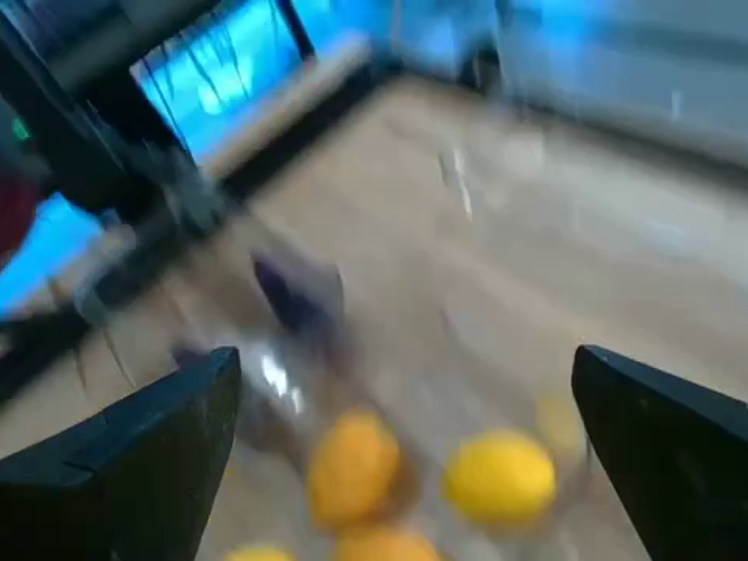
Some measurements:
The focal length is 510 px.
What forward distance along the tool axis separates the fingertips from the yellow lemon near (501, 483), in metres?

About 0.138 metres, forward only.

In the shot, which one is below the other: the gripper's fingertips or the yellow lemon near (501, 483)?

In the shot, the yellow lemon near (501, 483) is below the gripper's fingertips.

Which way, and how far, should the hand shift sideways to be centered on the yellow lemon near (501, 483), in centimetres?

Roughly 6.5 centimetres to the right for the yellow lemon near (501, 483).

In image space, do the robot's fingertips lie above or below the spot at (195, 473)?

In the photo, the robot's fingertips are above the spot at (195, 473).

